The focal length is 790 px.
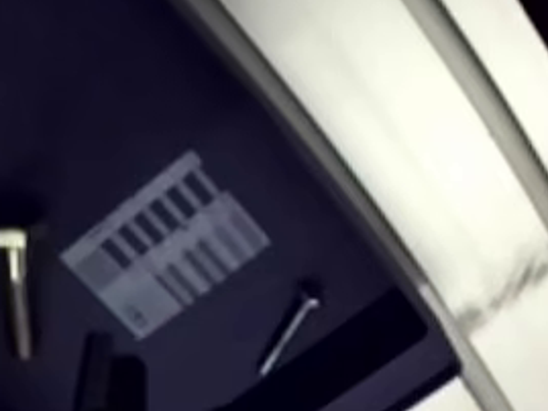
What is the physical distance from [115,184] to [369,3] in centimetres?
8.7

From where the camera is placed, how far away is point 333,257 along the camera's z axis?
8.91 inches

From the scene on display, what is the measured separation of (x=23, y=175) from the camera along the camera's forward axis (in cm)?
21.1

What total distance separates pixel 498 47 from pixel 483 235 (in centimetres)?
5.7

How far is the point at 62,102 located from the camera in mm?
206

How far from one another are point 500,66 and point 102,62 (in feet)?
0.367

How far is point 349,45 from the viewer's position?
0.213 metres

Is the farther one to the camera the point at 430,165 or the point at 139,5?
the point at 430,165

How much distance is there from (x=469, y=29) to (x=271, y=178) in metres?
0.071

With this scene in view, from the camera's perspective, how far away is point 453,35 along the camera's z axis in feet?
0.722

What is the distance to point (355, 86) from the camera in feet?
0.711

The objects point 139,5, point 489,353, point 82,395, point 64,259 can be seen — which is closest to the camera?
point 82,395

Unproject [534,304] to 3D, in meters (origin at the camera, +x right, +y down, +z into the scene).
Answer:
(0.086, 0.030, 0.244)

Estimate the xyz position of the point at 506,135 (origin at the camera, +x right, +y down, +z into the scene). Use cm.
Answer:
(7.1, -2.2, 23.1)

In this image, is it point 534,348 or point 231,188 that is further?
point 534,348

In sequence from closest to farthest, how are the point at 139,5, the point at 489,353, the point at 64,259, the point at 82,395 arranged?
the point at 82,395, the point at 139,5, the point at 64,259, the point at 489,353

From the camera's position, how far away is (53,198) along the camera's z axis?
214 millimetres

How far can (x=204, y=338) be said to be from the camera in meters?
0.231

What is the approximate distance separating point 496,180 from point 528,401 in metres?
0.082

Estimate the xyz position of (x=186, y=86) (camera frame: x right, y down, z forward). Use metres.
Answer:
(-0.023, -0.032, 0.207)

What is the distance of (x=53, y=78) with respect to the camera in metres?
0.203

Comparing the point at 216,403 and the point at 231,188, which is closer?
the point at 231,188
